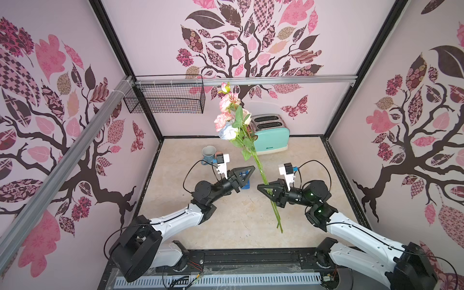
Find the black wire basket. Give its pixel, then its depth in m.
(139, 98), 0.980 m
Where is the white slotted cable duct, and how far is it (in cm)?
(134, 282), 71.0 cm
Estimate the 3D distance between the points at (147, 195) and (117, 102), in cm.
49.8
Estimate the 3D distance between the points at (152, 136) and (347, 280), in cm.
128.7
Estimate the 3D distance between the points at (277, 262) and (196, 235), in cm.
38.4
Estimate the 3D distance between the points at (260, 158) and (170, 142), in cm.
62.3
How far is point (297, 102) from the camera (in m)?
1.10
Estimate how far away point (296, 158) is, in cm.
111.9
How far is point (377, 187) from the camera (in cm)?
86.7
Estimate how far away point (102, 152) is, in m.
0.74
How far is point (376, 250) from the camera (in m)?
0.46
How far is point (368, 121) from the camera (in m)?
0.89
